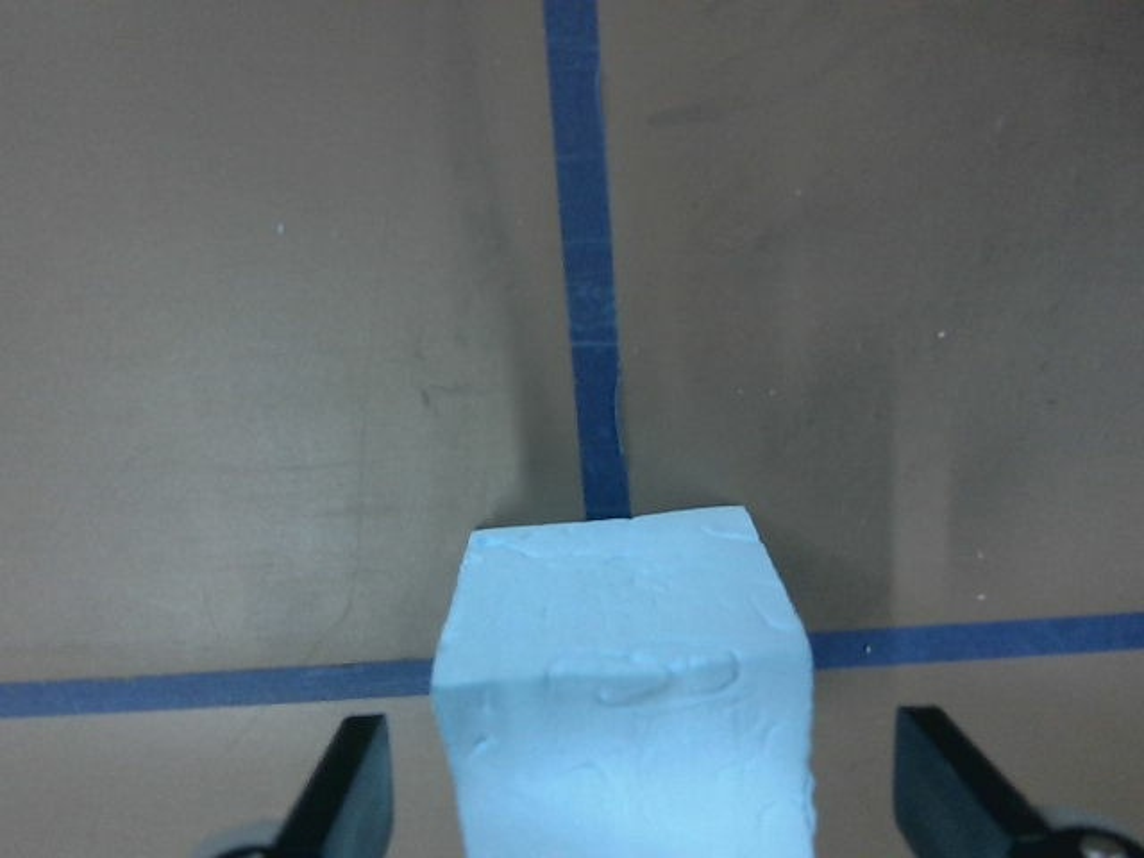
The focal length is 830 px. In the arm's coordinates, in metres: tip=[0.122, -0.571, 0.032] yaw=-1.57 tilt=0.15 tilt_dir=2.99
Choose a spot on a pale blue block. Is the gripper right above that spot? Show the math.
Pale blue block: at (621, 669)
Spot straight below the gripper: (638, 734)
Offset right in the image ≈ -0.004 m
Offset up in the image ≈ 0.030 m
Image right, in the arm's axes = (cos(yaw), sin(yaw)) = (cos(-1.57), sin(-1.57)) = (0.001, -1.000)
Image up, in the arm's axes = (-sin(yaw), cos(yaw)) = (1.000, 0.001)
Move = offset right · image right + offset up · image up = -0.004 · (0.001, -1.000) + 0.030 · (1.000, 0.001) = (0.030, 0.004) m
New position = tip + move = (0.122, -0.571) + (0.030, 0.004) = (0.152, -0.567) m
Distance to move = √(0.030² + 0.004²) = 0.030 m
Lined up (within 0.02 m)? 0.030 ≥ 0.02, so no
